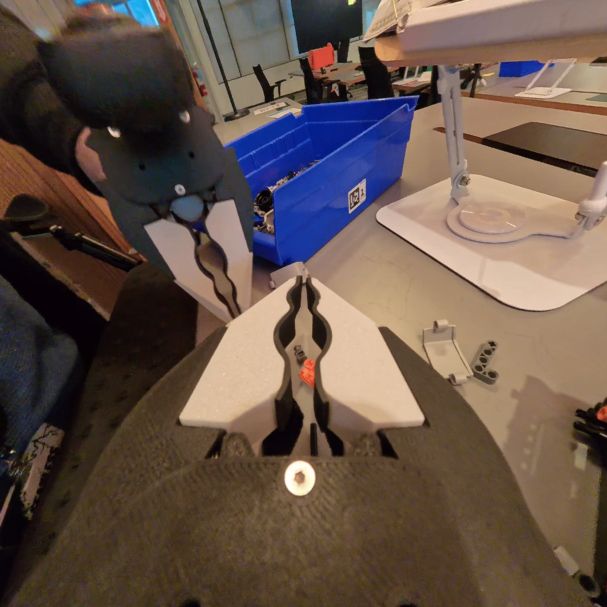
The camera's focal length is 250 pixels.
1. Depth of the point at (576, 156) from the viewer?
Depth: 13.6 inches.
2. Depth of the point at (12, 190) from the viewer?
Depth: 18.4 inches.
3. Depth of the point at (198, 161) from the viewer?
Depth: 6.6 inches.
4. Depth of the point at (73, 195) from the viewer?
Depth: 19.6 inches.
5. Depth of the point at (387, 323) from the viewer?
Depth: 9.0 inches.
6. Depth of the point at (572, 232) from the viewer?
Depth: 9.5 inches.
